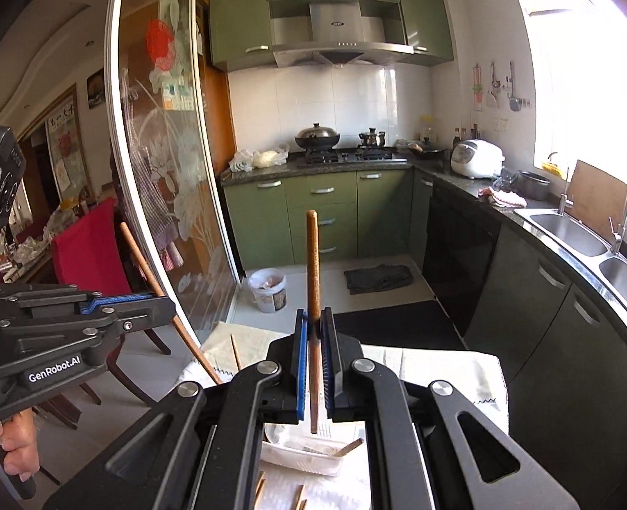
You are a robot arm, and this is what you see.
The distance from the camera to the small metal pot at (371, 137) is 6 feet.
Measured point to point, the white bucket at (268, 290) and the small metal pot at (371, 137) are 4 feet apart.
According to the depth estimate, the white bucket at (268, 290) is 5 feet from the camera.
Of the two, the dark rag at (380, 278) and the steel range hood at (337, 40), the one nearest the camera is the steel range hood.
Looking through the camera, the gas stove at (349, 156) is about 6 feet away.
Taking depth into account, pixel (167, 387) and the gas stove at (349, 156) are 6 feet apart.
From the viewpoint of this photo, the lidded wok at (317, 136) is 5 feet away.
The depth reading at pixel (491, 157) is 4 feet.
